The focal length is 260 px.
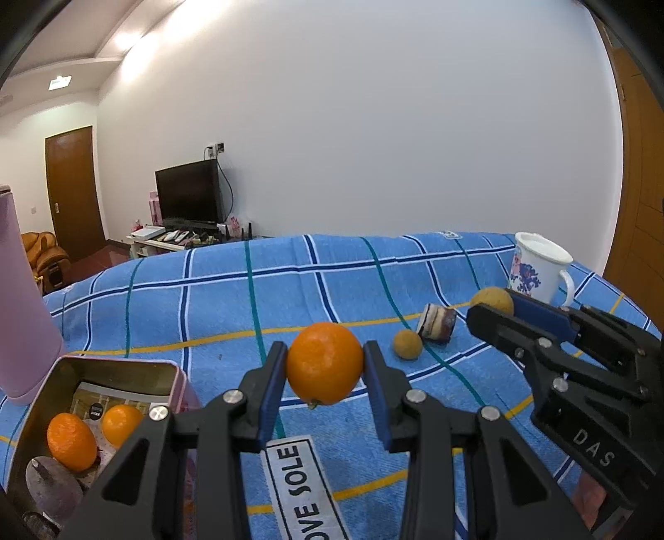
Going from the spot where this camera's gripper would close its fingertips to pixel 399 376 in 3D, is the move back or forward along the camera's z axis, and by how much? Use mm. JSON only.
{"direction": "back", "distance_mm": 41}

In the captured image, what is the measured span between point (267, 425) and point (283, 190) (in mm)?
1468

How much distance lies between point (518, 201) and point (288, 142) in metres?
1.244

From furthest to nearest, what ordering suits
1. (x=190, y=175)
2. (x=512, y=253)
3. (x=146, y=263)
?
(x=190, y=175) > (x=512, y=253) > (x=146, y=263)

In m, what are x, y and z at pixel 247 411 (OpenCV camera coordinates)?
(-0.025, 0.041, 0.071)

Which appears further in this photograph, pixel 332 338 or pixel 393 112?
pixel 393 112

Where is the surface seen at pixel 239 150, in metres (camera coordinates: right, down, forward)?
(-0.546, -0.849, 1.393)

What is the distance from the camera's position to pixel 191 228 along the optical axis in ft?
5.392

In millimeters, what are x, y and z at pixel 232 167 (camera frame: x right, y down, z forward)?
(-613, -768, 1466)

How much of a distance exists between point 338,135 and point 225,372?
4.144 feet

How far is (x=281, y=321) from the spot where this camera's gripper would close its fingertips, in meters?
0.125

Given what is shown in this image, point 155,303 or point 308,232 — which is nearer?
point 155,303

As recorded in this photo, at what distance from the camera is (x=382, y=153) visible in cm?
109.5

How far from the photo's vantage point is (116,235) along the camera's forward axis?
8.825 ft

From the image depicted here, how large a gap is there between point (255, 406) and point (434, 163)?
1.238 m

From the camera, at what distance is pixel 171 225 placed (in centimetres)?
175.5

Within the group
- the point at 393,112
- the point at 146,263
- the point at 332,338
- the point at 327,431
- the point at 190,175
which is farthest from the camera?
the point at 190,175

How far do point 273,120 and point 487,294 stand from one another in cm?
150.6

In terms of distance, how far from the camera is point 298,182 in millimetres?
1338

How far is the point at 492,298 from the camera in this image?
0.376 ft

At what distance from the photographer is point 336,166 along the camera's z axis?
1.216 metres

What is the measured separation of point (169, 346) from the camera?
0.215 meters

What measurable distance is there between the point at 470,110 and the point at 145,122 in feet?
8.739

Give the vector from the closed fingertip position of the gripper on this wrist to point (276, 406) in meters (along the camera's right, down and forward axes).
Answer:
(-0.018, 0.011, -0.044)

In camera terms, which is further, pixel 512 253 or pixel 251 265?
pixel 512 253

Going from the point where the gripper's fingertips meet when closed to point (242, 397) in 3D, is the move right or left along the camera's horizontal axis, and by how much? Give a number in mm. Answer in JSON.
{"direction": "left", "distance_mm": 27}

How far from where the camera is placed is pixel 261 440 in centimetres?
6.5
